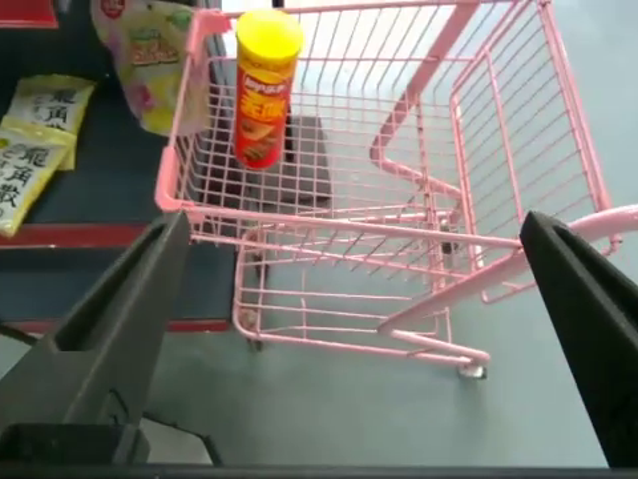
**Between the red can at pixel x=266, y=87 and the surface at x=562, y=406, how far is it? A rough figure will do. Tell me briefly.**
1.09m or so.

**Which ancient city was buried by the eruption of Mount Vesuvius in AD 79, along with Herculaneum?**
Pompeii was buried by that eruption.

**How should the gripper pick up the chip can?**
Grip it gently around the middle of its body and keep it level, so the can isn't dented and the chips don't break.

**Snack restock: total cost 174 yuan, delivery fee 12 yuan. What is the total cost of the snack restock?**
The total cost of the snack restock is 174 yuan.

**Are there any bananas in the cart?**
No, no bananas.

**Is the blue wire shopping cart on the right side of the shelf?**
The wire cart is to the right of the shelf, but it is pink rather than blue.

